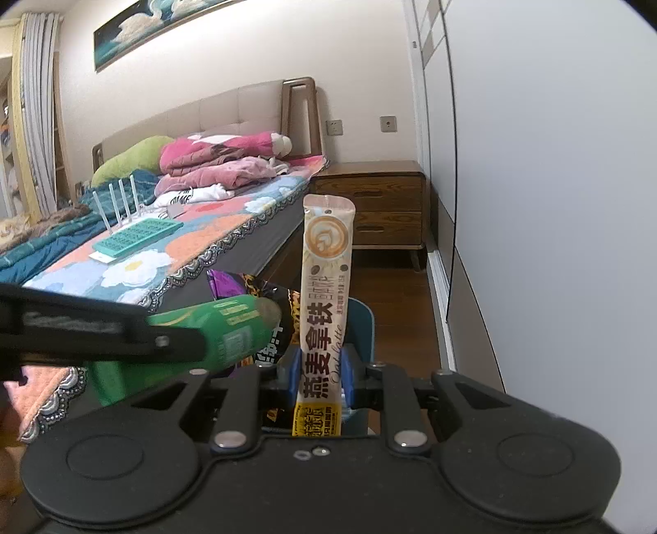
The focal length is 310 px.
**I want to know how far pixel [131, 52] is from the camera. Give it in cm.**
129.6 centimeters, roughly.

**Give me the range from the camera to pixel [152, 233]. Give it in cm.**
Depth: 65.9 centimeters.

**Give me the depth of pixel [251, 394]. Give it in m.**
It's roughly 0.075 meters from the lens.

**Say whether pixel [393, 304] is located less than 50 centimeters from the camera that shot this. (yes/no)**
No

